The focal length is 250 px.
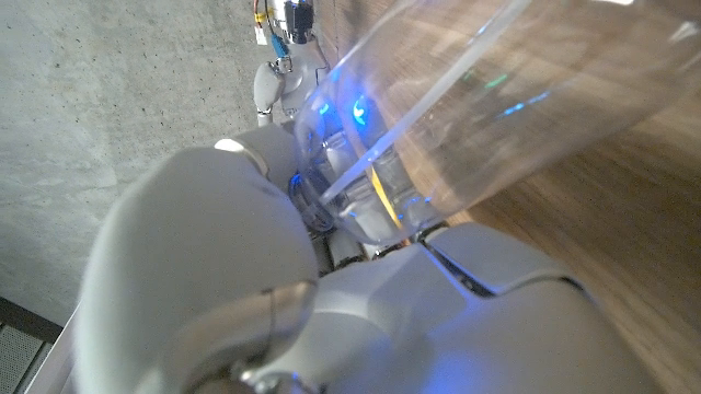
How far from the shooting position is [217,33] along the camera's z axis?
69.5 centimetres

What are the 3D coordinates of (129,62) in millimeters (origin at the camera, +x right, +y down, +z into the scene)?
(-606, -362, 691)

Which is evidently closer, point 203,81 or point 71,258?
point 203,81

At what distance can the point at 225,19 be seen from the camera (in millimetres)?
681

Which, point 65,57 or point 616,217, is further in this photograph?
point 65,57

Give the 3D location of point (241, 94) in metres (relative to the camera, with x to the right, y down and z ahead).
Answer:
(-0.338, -0.325, 0.801)

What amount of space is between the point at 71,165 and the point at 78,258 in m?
0.459

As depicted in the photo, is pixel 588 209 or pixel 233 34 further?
pixel 233 34

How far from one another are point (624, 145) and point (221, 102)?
3.008 feet

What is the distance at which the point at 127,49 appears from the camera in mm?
674

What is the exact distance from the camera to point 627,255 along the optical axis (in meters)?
0.101

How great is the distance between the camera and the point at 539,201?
5.30 inches

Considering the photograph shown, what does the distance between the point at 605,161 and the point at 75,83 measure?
1.090 metres

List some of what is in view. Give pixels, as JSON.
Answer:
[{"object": "clear bottle", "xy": [493, 100]}]

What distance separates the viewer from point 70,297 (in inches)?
45.75

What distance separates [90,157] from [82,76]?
0.251 m

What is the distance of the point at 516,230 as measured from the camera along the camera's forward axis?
15.4 centimetres

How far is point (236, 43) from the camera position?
28.26 inches
